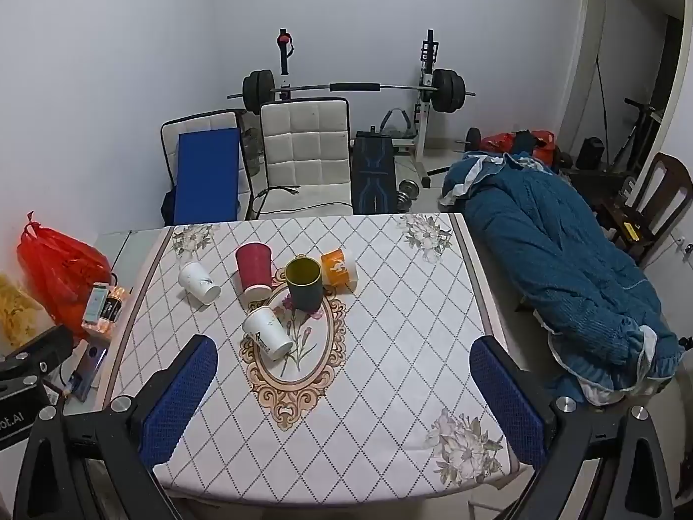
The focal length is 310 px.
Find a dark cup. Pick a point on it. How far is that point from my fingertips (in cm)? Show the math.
Where the fingertips would meet: at (344, 334), depth ≈ 12.9 cm
Dark cup: at (304, 284), depth ≈ 61.5 cm
Forward = object depth − fingertip depth = 61.5 − 12.9 = 48.6 cm
Right of the fingertips ≈ -7.7 cm
Down from the fingertips ≈ 3.3 cm
Total distance = √(forward² + right² + down²) = √(48.6² + (-7.7)² + 3.3²) = 49.3 cm
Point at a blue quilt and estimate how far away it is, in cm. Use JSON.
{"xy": [559, 270], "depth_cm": 106.4}
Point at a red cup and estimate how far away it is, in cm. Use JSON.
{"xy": [254, 271], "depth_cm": 63.0}
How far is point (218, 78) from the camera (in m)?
1.802
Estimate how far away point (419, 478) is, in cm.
39.5
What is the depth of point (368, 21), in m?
1.690
